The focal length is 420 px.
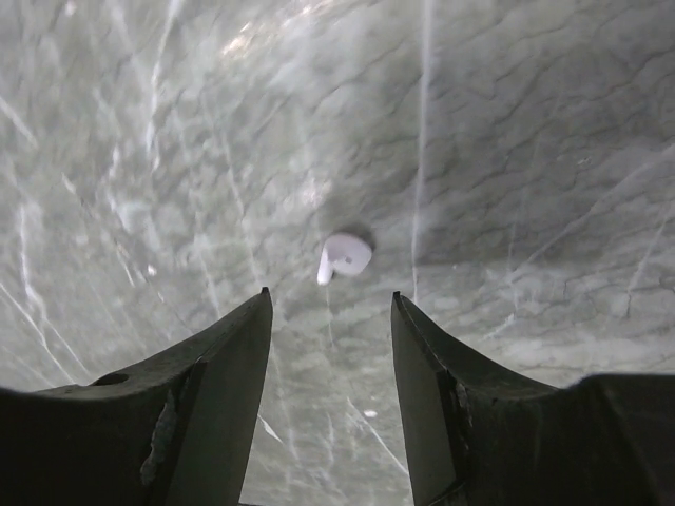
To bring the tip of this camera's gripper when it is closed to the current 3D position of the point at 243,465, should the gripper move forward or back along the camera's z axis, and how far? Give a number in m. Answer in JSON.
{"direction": "back", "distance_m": 0.039}

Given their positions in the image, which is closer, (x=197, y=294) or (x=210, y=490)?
(x=210, y=490)

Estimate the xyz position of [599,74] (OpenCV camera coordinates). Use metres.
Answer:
(0.067, -0.047, 0.109)

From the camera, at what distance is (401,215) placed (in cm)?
15.3

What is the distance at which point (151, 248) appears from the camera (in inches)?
8.19

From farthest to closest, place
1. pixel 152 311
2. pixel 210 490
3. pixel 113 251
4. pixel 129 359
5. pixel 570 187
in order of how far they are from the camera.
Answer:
pixel 129 359
pixel 152 311
pixel 113 251
pixel 570 187
pixel 210 490

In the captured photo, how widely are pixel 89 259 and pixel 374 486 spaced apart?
23.4cm

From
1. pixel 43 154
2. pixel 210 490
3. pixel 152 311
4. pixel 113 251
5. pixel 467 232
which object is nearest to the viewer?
pixel 210 490

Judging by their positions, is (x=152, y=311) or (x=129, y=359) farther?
(x=129, y=359)

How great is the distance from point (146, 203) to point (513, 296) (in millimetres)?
164

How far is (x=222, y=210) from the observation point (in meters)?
0.178

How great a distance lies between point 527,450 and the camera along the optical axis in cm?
4.5

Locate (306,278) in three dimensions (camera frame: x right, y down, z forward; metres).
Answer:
(-0.017, 0.013, 0.187)

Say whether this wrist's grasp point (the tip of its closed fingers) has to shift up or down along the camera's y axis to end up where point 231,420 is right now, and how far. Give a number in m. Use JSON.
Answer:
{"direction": "down", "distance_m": 0.022}

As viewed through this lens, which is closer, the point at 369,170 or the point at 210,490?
the point at 210,490

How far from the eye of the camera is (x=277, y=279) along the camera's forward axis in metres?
0.193

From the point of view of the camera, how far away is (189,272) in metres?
0.210

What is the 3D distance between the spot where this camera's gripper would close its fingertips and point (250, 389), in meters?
0.044

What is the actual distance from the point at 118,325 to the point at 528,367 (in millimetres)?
240

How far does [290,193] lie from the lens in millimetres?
162

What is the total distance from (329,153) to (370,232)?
0.034 meters

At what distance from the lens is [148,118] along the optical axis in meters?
0.162

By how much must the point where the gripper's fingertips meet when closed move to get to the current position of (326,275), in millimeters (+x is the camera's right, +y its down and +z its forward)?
(-3, -8, 30)

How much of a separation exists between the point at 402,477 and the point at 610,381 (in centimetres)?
26.8

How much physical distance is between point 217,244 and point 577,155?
0.483ft

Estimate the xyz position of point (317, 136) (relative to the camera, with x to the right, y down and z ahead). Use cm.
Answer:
(-0.9, -4.0, 14.4)

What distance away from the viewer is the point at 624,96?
110 mm
